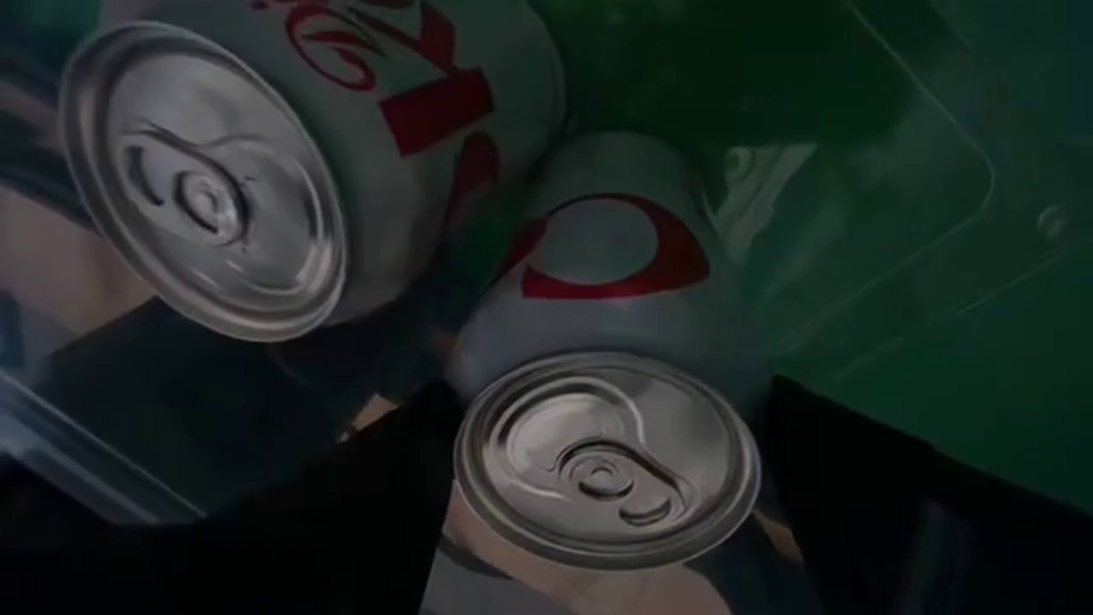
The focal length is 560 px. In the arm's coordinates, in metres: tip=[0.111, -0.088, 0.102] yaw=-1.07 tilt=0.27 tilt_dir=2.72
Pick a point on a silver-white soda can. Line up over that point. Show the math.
Silver-white soda can: pixel (608, 453)
Going straight down, the gripper lands at: (601, 409)
Offset right in the image ≈ 0.003 m
Offset up in the image ≈ 0.002 m
Image right, in the arm's axes = (cos(yaw), sin(yaw)) = (cos(-1.07), sin(-1.07)) = (0.480, -0.877)
Image up, in the arm's axes = (-sin(yaw), cos(yaw)) = (0.877, 0.480)
Move = offset right * image right + offset up * image up = 0.003 * (0.480, -0.877) + 0.002 * (0.877, 0.480) = (0.003, -0.002) m
New position = tip + move = (0.111, -0.088) + (0.003, -0.002) = (0.114, -0.090) m
Distance to move = sqrt(0.003^2 + (-0.002)^2) = 0.004 m
Lined up before the move (within 0.02 m)? 0.004 < 0.02, so yes
